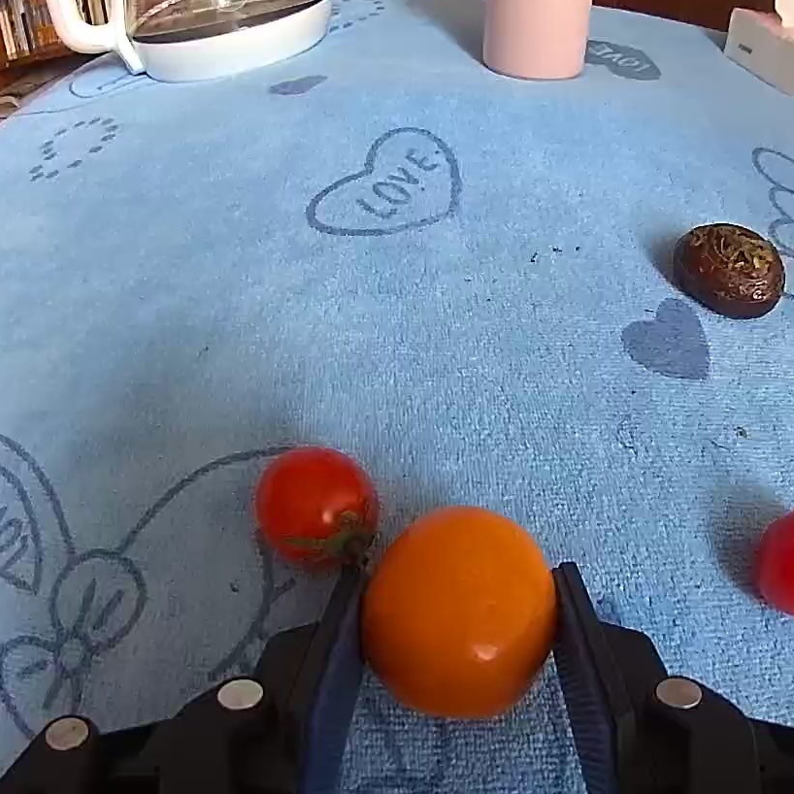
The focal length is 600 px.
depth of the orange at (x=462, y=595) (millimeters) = 99
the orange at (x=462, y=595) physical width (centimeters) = 3.4
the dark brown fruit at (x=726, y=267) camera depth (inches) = 7.1
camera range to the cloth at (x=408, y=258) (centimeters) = 19.8
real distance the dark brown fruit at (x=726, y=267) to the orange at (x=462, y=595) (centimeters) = 14.5
